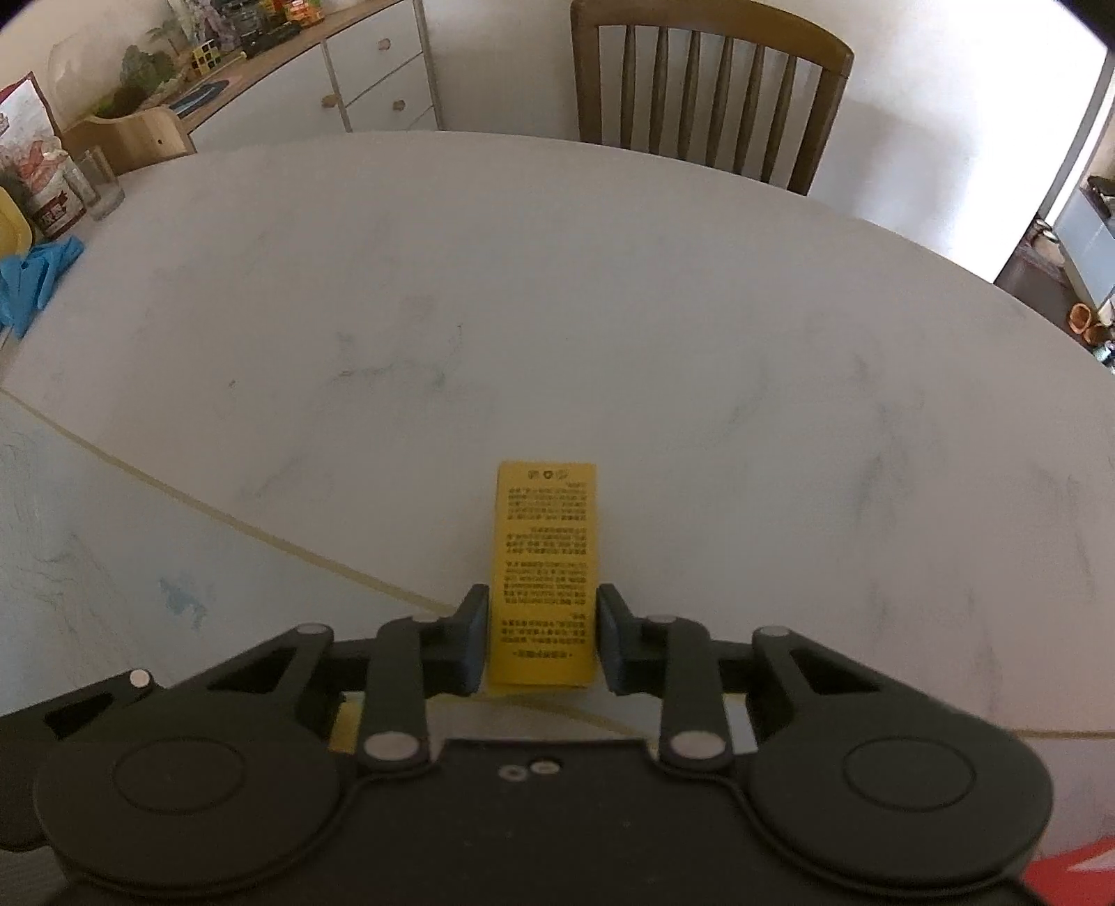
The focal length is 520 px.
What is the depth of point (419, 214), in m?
0.277
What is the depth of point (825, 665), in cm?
7.6
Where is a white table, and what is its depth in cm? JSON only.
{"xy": [557, 313], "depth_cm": 23.6}
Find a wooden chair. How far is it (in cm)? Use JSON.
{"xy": [719, 93], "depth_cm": 67.1}
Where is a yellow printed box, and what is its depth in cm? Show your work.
Pixel: (542, 557)
Edges: (540, 689), (548, 462)
Apparent size = √((548 − 540)² + (689 − 462)²) = 227 px
Actual size ≈ 6.5 cm
Depth = focal length × actual size / apparent size = 520 × 6.5 / 227 = 14.9 cm
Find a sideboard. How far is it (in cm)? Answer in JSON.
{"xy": [313, 76], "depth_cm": 53.3}
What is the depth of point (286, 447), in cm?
21.2
